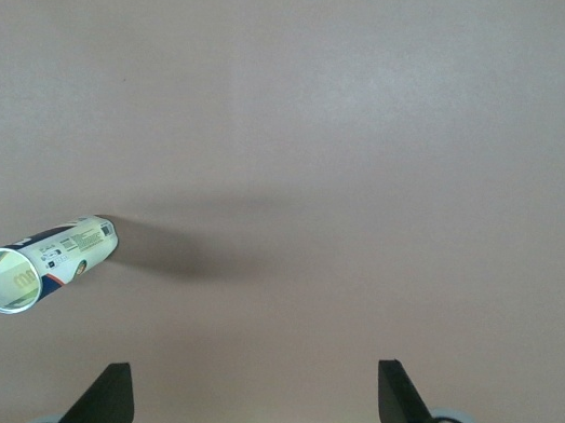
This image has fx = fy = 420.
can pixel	(39, 263)
